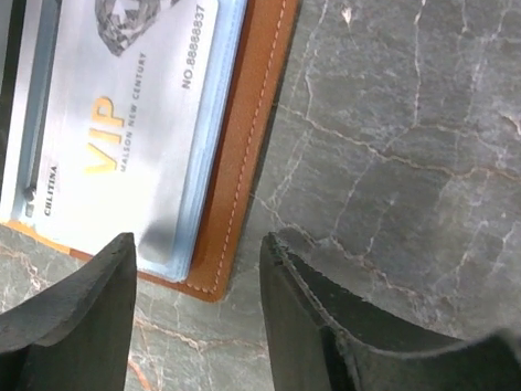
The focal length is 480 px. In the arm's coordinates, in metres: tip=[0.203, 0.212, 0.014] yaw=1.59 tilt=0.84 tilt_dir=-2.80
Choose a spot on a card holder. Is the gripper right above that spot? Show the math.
Card holder: pixel (245, 60)
Going straight down, the gripper lands at: (208, 235)
Gap right in the picture ≈ 0.012 m
Gap up in the picture ≈ 0.057 m
Picture right, in the arm's axes = (cos(yaw), sin(yaw)) = (cos(1.59), sin(1.59)) = (-0.019, 1.000)
Picture up, in the arm's axes = (-sin(yaw), cos(yaw)) = (-1.000, -0.019)
Move = gap right × picture right + gap up × picture up = 0.012 × (-0.019, 1.000) + 0.057 × (-1.000, -0.019) = (-0.057, 0.011) m
Goal = tip + move = (0.203, 0.212) + (-0.057, 0.011) = (0.146, 0.223) m
Distance to move = √((-0.057)² + 0.011²) = 0.058 m
Lined up (within 0.02 m)? 0.058 ≥ 0.02, so no
